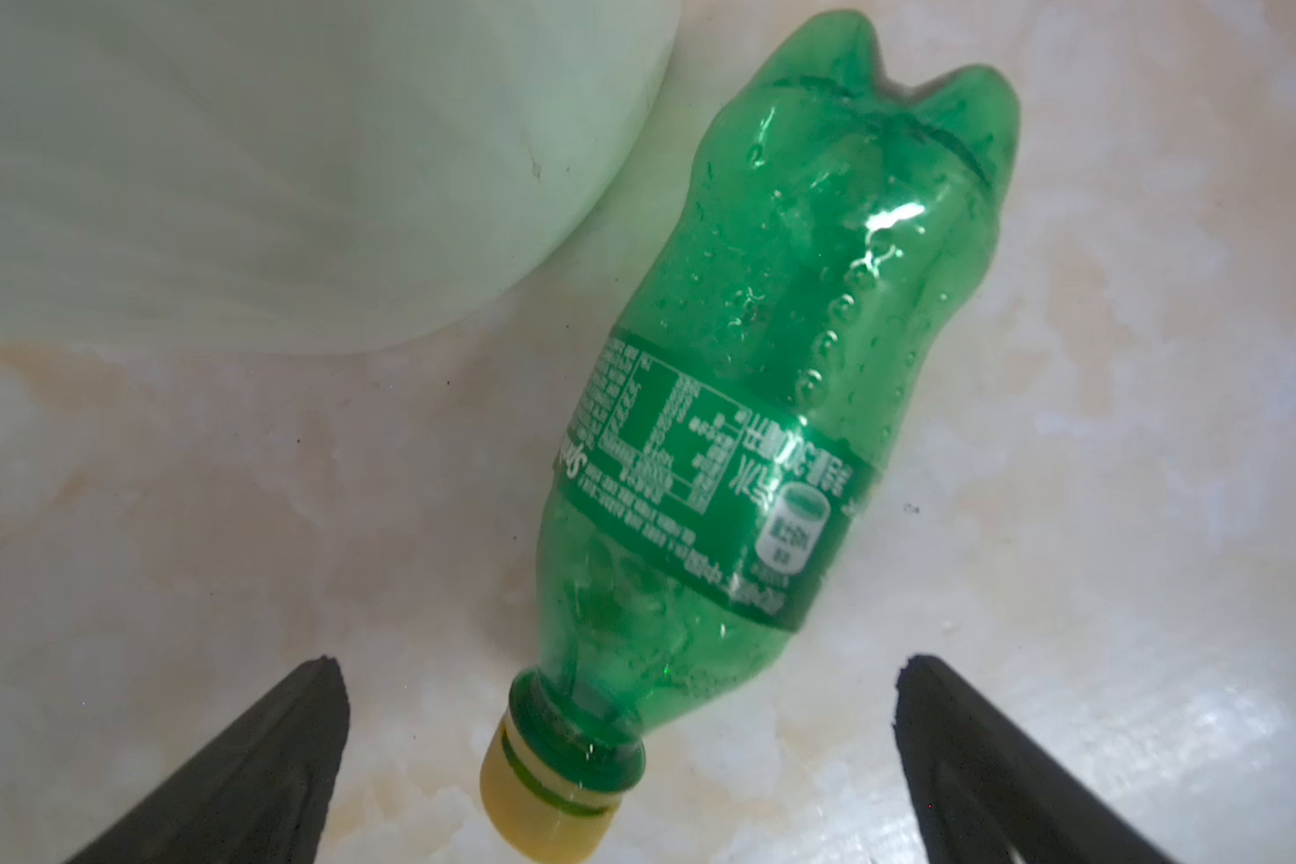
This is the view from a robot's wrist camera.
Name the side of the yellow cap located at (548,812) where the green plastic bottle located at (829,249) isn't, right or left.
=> left
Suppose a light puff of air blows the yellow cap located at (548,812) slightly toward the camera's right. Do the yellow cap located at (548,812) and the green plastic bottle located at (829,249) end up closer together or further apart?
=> closer together
